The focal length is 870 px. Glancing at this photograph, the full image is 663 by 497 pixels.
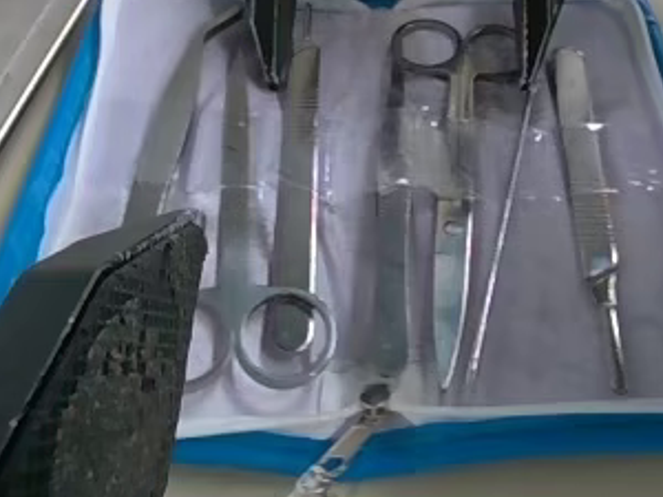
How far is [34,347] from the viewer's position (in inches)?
2.70

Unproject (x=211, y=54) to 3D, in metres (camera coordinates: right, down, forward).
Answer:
(-0.036, -0.058, 0.259)

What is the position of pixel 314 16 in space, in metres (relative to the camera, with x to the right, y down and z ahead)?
(-0.005, -0.072, 0.269)

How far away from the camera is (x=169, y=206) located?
0.229 metres

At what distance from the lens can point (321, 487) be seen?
0.185 m

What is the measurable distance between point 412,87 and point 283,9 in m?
0.044

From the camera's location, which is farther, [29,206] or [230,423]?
[29,206]

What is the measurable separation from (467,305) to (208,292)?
61mm

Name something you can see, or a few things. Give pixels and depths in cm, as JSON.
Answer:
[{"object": "instruments", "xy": [416, 177], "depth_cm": 23.0}]

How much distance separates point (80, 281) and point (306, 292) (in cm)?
13.4

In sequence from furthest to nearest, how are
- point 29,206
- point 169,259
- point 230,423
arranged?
point 29,206
point 230,423
point 169,259

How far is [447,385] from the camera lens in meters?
0.196

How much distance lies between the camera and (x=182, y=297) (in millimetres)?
97

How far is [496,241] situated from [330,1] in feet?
0.339

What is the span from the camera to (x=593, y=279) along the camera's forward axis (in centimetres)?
20.8

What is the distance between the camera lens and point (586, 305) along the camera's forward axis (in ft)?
0.670

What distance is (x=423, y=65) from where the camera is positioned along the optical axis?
0.252m

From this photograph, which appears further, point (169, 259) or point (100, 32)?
point (100, 32)
